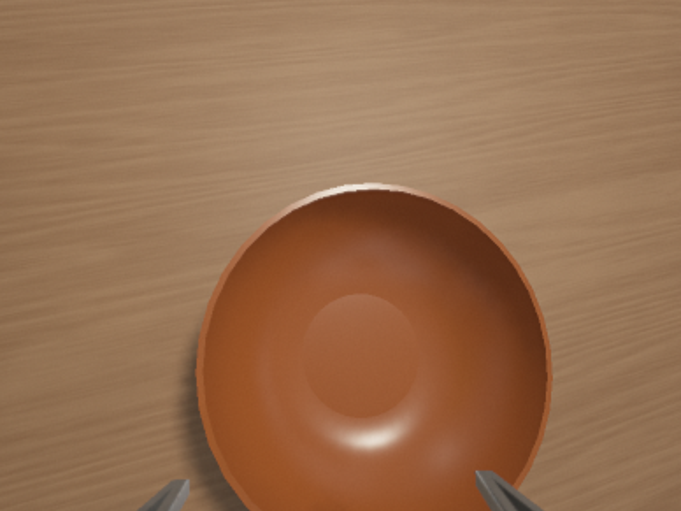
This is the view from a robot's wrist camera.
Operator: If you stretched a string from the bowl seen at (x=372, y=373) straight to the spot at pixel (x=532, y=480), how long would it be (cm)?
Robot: 12.2 cm
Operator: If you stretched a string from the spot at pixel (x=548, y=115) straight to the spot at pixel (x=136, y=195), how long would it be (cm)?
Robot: 29.5 cm
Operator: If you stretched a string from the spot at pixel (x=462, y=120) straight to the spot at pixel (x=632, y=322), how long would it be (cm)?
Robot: 18.6 cm
